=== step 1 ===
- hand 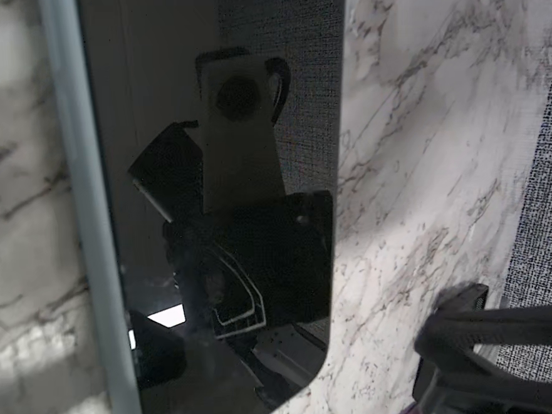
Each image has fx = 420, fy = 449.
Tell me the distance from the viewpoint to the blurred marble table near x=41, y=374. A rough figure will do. Approx. 8 cm
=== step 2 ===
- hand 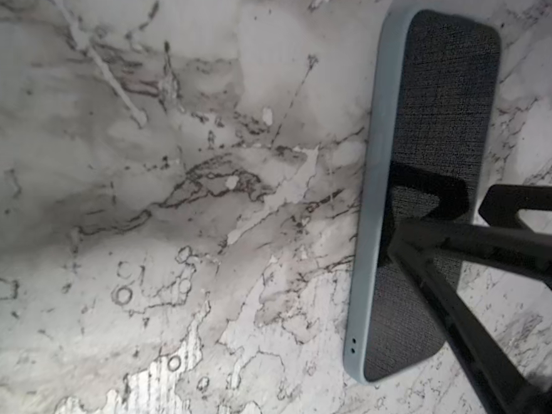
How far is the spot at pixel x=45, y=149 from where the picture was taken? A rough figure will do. Approx. 10 cm
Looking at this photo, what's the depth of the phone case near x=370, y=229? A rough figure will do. Approx. 18 cm
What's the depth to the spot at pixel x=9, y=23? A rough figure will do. Approx. 9 cm
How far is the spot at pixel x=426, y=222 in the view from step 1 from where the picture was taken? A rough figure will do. Approx. 26 cm
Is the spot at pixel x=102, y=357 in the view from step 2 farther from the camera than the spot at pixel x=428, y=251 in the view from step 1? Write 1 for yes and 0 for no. 0
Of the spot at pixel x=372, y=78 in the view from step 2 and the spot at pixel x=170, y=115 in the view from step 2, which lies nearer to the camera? The spot at pixel x=170, y=115 in the view from step 2
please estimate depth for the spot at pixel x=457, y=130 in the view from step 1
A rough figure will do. Approx. 27 cm
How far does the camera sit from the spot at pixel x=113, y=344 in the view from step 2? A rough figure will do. Approx. 12 cm
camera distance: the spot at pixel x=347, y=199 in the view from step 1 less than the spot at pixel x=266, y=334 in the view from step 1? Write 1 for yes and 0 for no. 0
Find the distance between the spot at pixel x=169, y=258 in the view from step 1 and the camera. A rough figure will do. Approx. 9 cm
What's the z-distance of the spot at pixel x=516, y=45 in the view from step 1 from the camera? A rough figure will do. Approx. 35 cm
